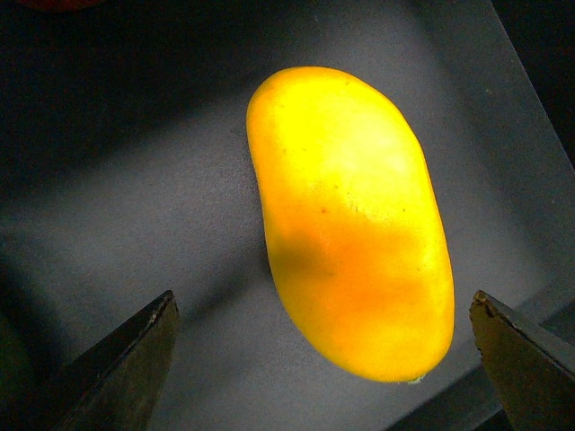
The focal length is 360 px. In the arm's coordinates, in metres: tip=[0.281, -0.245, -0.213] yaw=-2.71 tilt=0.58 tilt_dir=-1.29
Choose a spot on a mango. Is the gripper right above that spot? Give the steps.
Mango: at (358, 255)
Going straight down, the gripper lands at: (311, 295)
Error right in the picture ≈ 0.012 m
Error up in the picture ≈ 0.012 m
Picture right, in the arm's axes = (cos(yaw), sin(yaw)) = (cos(-2.71), sin(-2.71)) = (-0.908, -0.418)
Picture up, in the arm's axes = (-sin(yaw), cos(yaw)) = (0.418, -0.908)
Move = error right × picture right + error up × picture up = 0.012 × (-0.908, -0.418) + 0.012 × (0.418, -0.908) = (-0.006, -0.016) m
Target = tip + move = (0.281, -0.245) + (-0.006, -0.016) = (0.275, -0.261) m
Length of the move = √((-0.006)² + (-0.016)²) = 0.017 m
Lined up (within 0.02 m)? 0.017 < 0.02, so yes
